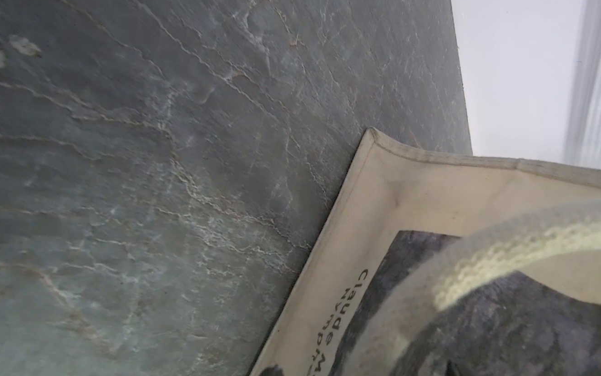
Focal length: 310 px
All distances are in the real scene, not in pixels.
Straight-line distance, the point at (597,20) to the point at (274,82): 45.8 cm.
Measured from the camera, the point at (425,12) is 35.6 cm away.
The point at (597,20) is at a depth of 35.5 cm.
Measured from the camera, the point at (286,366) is 20.9 cm away.
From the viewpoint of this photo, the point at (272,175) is 21.5 cm away.
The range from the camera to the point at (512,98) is 49.2 cm.
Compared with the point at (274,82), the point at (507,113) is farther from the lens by 30.9 cm.
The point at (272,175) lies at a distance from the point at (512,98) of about 50.1 cm.
